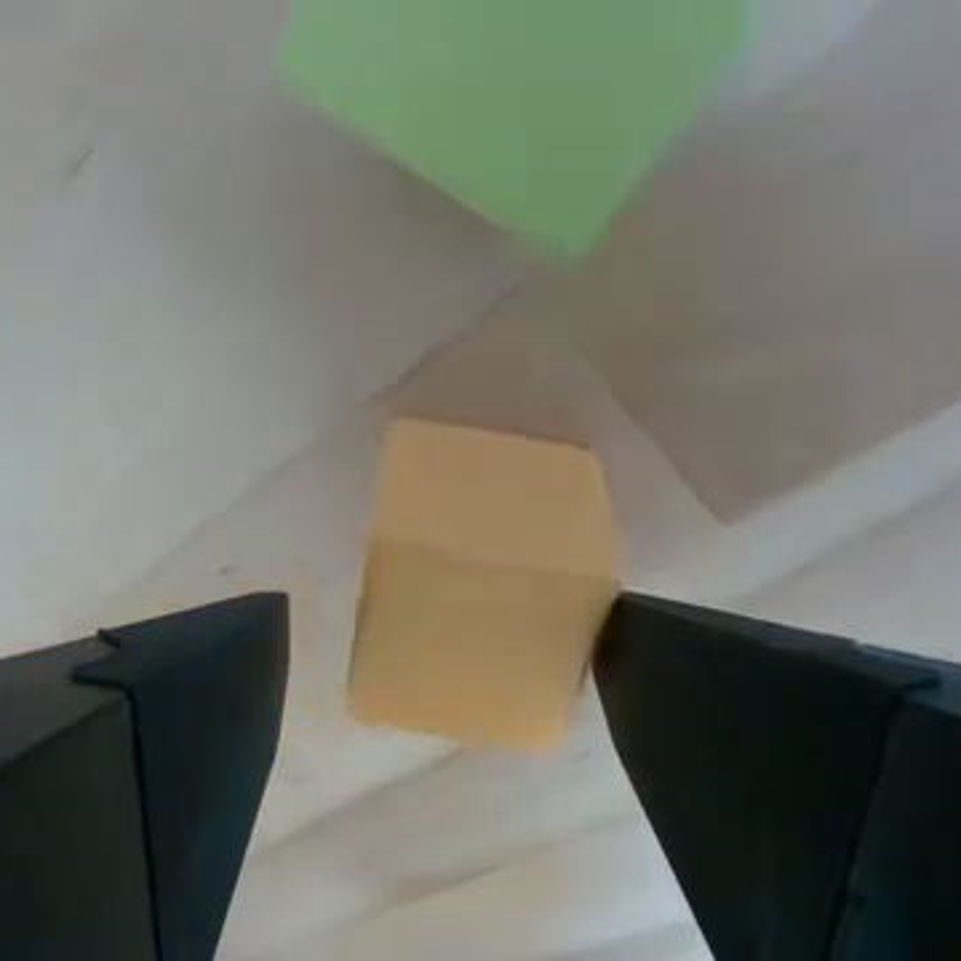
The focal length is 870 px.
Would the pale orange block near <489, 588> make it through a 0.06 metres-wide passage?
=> yes
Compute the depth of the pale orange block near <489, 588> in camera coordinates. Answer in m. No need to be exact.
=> Estimated at 0.10 metres.
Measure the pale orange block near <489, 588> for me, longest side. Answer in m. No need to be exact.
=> I'd guess 0.04 metres.
